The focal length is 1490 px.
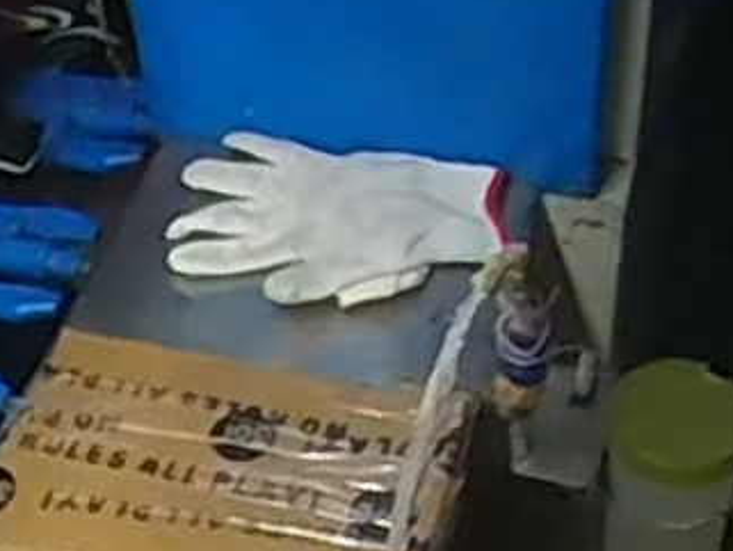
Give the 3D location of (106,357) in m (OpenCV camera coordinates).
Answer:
(-0.140, 0.044, 0.796)

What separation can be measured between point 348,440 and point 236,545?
0.268ft

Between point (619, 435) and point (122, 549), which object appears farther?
point (619, 435)

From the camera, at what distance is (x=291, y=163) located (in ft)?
2.88

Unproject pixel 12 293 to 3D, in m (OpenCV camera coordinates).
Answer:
(-0.214, 0.011, 0.895)

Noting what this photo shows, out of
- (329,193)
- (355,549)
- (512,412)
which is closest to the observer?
(355,549)

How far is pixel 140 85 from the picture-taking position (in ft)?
3.29

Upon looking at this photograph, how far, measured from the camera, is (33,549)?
711 mm

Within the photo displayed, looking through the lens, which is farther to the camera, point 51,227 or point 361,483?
point 51,227

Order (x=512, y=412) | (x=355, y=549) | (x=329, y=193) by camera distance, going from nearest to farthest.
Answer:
(x=355, y=549), (x=512, y=412), (x=329, y=193)

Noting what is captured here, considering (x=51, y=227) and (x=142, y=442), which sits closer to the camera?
(x=142, y=442)

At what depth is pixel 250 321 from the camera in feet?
2.64

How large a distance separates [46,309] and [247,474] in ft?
0.70

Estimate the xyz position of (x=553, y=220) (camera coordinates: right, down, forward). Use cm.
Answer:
(10.9, -3.2, 88.2)

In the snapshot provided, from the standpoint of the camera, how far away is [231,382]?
777 millimetres

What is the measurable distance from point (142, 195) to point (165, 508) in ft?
0.85

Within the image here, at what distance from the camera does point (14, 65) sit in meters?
1.01

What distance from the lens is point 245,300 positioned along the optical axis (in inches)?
32.06

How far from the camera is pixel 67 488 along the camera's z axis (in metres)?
0.73

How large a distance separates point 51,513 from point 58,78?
38.3cm

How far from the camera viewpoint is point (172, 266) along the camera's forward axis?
84.3 centimetres

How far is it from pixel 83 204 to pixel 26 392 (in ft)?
0.64

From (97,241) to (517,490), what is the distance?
308 mm
